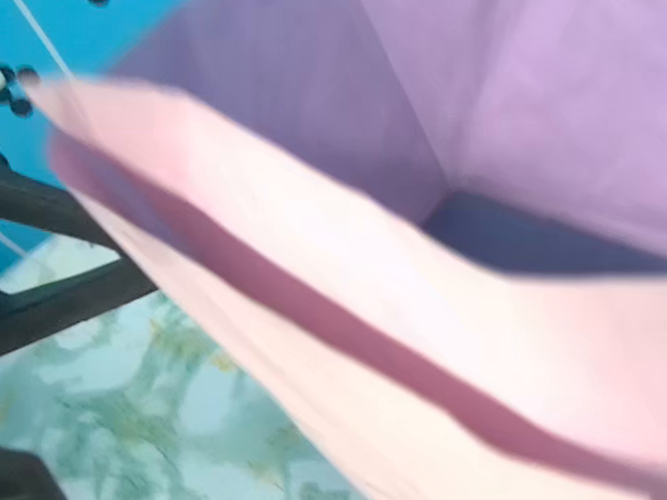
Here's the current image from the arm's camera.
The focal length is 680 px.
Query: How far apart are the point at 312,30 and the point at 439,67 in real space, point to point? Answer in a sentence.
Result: The distance of the point at 312,30 from the point at 439,67 is about 2.9 centimetres.
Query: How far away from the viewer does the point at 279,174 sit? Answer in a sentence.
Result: The point at 279,174 is at a depth of 9.2 centimetres.
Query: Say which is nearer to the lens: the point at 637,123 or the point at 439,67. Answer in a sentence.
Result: For the point at 637,123 versus the point at 439,67, closer to the camera is the point at 637,123.
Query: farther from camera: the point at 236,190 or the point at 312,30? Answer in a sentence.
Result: Of the point at 236,190 and the point at 312,30, the one farther from the camera is the point at 312,30.
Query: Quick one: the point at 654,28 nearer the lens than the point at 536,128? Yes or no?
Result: Yes
